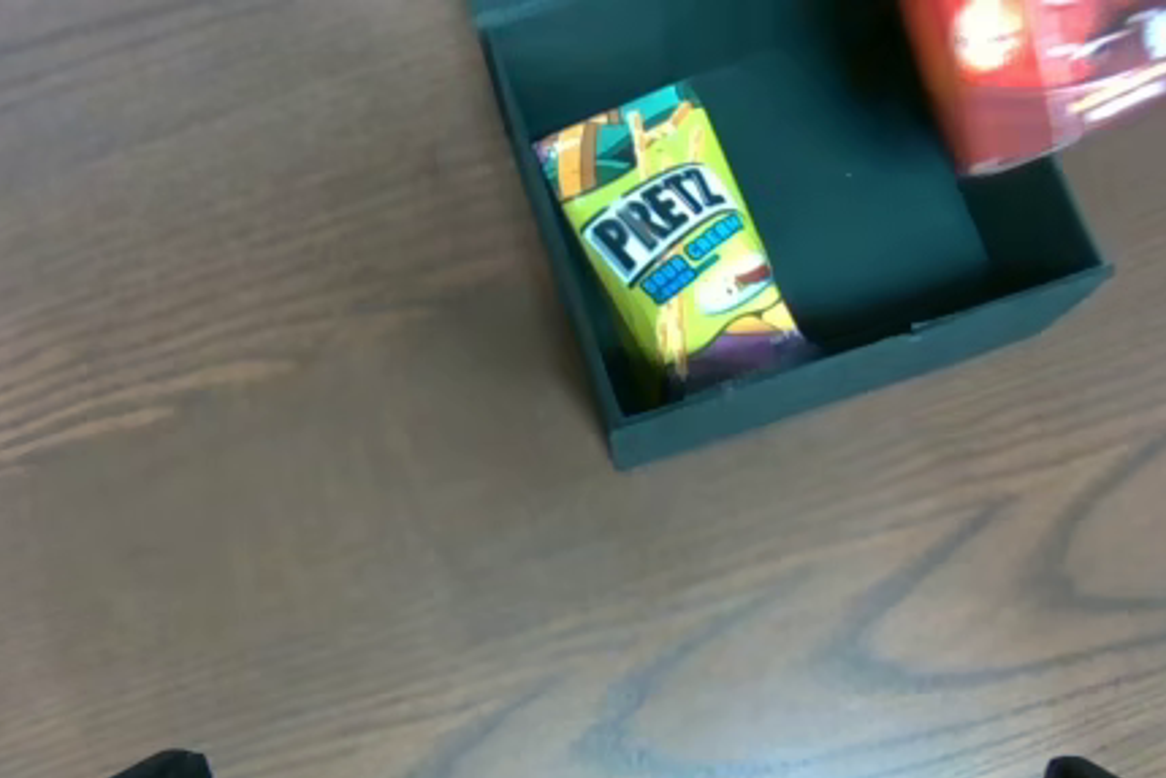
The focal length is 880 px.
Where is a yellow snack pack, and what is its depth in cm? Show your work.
Position in the image: (635, 164)
Endpoints: (600, 278), (746, 215)
Size in the image = √((746 - 600)² + (278 - 215)²) = 159 px
True size ≈ 6.9 cm
Depth = focal length · true size / size in the image = 880 · 6.9 / 159 = 38.2 cm
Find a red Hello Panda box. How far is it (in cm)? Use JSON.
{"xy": [1037, 66], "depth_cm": 26.8}
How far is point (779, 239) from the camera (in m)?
0.420
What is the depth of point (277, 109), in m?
0.446
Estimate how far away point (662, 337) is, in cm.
37.3
